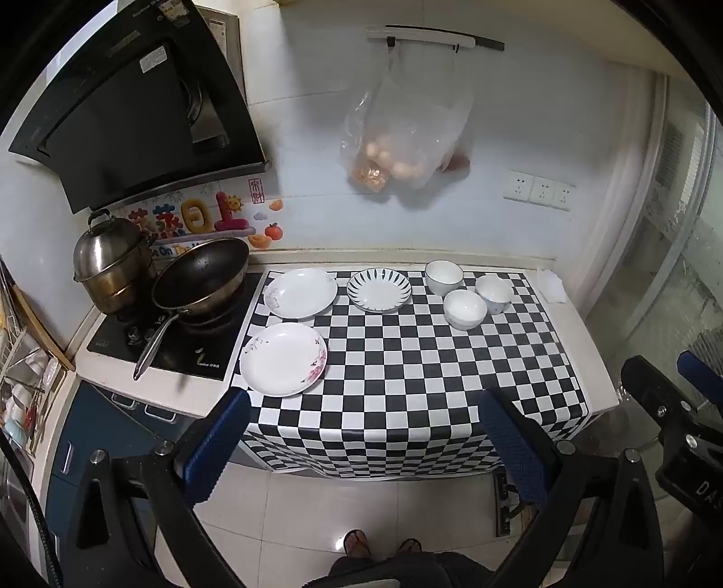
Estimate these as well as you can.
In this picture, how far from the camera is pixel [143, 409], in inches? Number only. 23.5
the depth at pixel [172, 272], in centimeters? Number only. 70.5
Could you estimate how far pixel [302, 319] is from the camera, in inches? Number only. 28.6
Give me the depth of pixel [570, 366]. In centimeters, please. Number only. 57.3
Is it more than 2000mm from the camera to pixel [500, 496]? no
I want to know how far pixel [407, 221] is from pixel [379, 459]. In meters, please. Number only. 0.659
